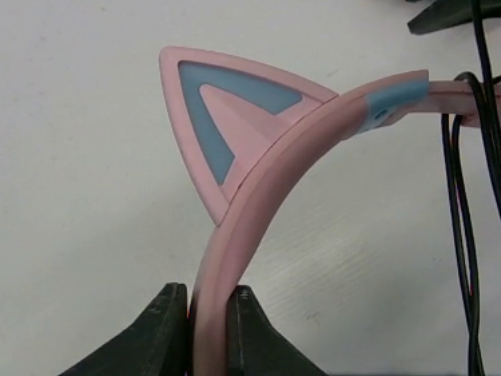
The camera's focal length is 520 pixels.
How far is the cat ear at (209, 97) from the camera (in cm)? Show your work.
Real span: about 4.0 cm
Edge pixels: (162, 53), (266, 150)
Span in pixels = sqrt((266 - 162)^2 + (150 - 53)^2) = 142 px
Depth = focal length * real span / span in pixels = 520 * 4.0 / 142 = 14.6 cm
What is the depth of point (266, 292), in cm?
36.3
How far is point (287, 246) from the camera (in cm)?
37.6
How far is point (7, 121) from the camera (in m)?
0.42
